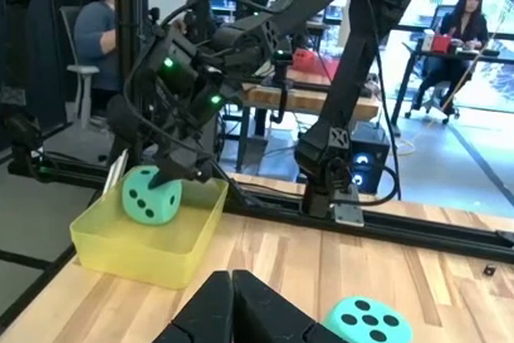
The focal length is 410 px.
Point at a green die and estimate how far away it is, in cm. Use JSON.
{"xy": [150, 205], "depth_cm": 71.0}
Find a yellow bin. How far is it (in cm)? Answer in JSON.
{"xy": [153, 255], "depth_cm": 55.8}
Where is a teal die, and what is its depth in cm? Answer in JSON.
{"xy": [366, 322], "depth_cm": 43.6}
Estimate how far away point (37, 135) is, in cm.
85.4
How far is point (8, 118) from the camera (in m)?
0.807
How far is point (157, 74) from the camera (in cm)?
52.0
